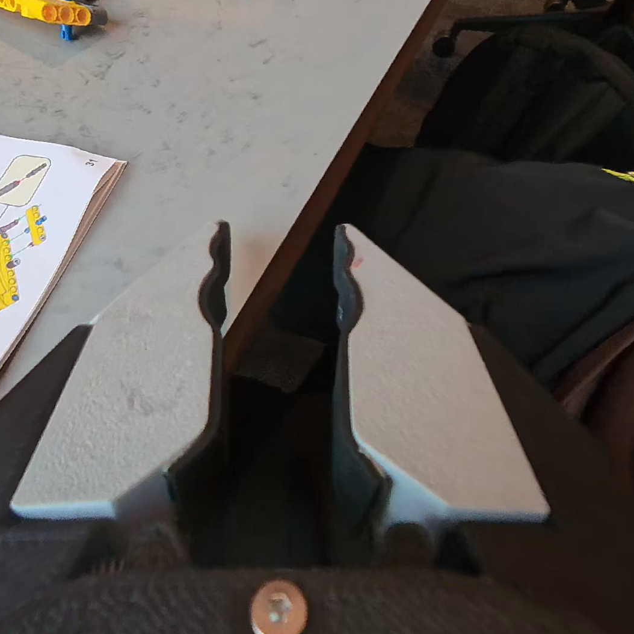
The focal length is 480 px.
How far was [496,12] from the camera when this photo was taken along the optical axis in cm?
139.1

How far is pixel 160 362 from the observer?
8.4 cm

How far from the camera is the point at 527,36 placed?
0.649 m

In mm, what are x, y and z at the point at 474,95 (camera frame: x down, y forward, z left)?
(-334, 709, -231)

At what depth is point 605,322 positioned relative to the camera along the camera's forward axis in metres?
0.247

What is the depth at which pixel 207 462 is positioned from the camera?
0.238 feet

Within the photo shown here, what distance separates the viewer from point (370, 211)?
31.6 cm

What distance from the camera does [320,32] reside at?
218 millimetres

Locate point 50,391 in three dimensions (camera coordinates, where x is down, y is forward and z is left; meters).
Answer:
(0.012, 0.078, 0.044)

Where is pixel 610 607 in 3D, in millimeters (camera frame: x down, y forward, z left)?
(31, 59, -32)

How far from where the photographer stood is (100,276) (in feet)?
0.497

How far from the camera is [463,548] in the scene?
2.59 inches

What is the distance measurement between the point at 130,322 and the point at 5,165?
12.1cm
